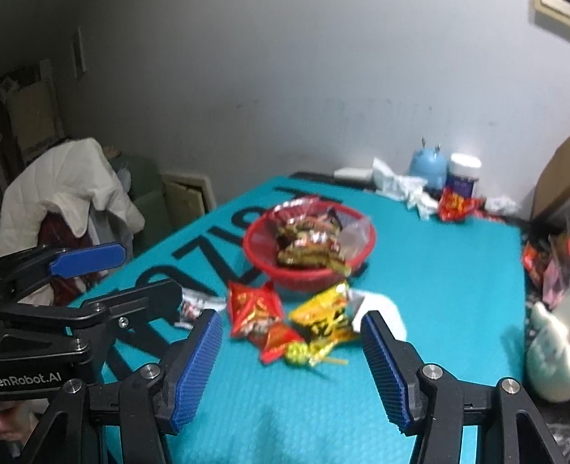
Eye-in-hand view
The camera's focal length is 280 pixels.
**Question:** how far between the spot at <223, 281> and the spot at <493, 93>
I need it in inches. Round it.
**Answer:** 24

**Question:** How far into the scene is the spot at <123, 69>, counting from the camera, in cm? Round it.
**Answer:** 110

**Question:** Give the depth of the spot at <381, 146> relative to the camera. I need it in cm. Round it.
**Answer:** 62

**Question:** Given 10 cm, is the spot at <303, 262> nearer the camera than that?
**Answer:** no

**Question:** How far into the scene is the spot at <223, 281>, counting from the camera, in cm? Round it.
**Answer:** 41

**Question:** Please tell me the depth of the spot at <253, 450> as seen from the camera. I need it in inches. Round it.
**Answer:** 8

